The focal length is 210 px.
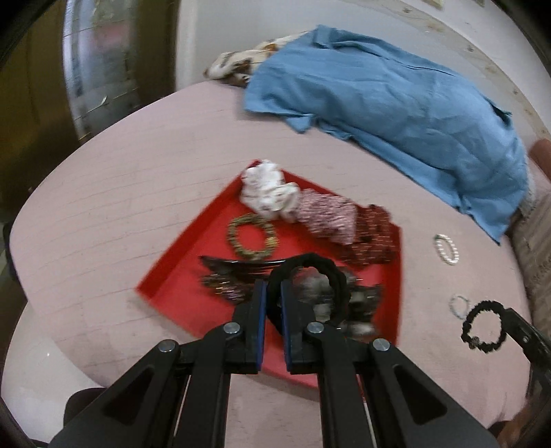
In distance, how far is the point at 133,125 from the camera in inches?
15.25

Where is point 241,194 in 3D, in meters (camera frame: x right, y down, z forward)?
(-0.042, -0.047, 0.272)

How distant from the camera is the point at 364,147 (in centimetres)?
48.0

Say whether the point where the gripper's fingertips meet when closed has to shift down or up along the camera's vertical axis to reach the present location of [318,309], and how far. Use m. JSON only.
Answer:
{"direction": "down", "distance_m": 0.026}

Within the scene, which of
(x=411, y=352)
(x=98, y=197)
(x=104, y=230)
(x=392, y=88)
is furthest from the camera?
(x=392, y=88)

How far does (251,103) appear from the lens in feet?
1.486

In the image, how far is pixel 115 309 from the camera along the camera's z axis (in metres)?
0.155

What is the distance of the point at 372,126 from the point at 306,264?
494mm

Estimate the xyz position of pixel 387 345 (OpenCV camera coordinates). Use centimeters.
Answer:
(4.2, 4.2, 6.1)

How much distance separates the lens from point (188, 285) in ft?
0.619

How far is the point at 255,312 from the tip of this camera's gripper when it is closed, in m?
0.041

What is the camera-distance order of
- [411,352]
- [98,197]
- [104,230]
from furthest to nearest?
1. [98,197]
2. [104,230]
3. [411,352]

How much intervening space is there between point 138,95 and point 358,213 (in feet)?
3.414

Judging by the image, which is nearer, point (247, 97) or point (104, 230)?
point (104, 230)

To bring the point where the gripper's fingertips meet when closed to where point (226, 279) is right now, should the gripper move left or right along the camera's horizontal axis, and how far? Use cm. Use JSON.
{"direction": "left", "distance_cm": 4.1}

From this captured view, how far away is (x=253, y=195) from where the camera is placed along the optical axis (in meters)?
0.253

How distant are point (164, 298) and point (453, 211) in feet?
2.097

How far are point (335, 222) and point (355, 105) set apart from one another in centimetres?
39.6

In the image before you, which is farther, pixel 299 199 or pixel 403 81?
pixel 403 81

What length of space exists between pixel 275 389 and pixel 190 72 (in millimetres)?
1286

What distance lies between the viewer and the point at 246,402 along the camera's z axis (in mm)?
135

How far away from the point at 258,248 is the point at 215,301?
7.6 cm

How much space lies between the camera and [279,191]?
23.3 cm

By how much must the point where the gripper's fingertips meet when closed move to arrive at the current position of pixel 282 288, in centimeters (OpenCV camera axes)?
(0.5, -0.4, -2.0)

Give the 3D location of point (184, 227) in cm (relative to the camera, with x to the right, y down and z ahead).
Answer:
(-10.6, -0.3, 23.4)

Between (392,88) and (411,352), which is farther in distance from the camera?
(392,88)

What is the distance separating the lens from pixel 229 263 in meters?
0.179
